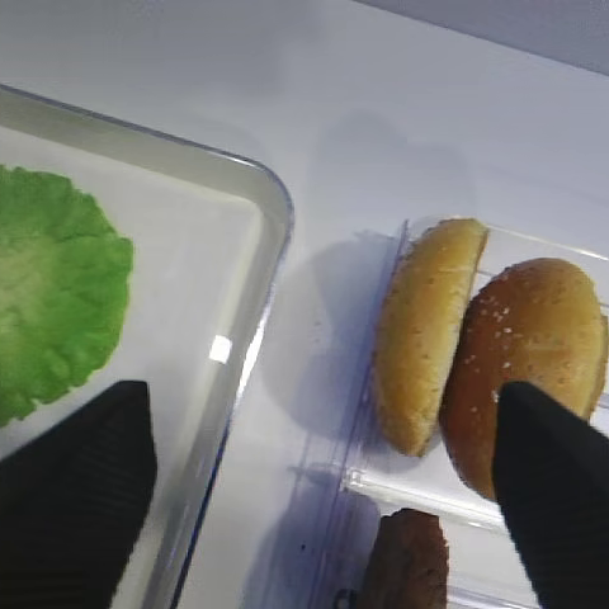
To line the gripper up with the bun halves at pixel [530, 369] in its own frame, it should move 7 cm to the right and 3 cm down.
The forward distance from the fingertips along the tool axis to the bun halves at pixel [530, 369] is 8 cm.
